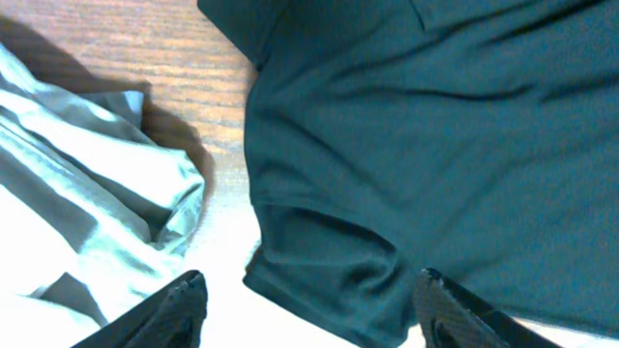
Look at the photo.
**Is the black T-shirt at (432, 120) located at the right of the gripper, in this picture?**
Yes

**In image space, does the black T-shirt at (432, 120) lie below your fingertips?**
No

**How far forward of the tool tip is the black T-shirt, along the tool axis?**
~20.4 cm

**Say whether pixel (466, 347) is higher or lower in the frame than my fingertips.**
Lower

